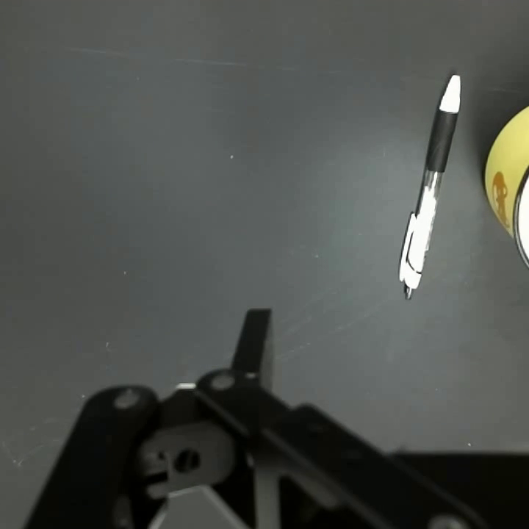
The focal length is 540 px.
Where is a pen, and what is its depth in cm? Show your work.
Position in the image: (443, 129)
Opposite edges: (405, 295), (453, 75)
Size in the image = √((453 − 405)² + (295 − 75)²) = 225 px
Actual size ≈ 13.9 cm
Depth = focal length × actual size ÷ size in the image = 540 × 13.9 ÷ 225 = 33.4 cm
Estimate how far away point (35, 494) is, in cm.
44.6
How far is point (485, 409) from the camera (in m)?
0.392
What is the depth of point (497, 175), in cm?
29.0
